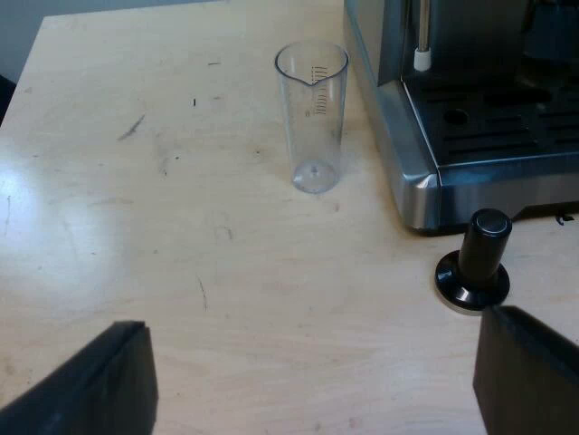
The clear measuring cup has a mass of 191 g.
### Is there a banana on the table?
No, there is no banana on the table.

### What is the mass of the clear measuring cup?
191 g

### distance camera the black knob at (474,263)
Use mm.
Maybe 354 mm.

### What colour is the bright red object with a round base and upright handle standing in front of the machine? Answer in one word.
Black

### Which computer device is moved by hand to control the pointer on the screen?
A mouse

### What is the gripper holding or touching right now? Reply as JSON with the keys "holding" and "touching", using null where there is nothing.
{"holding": null, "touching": null}

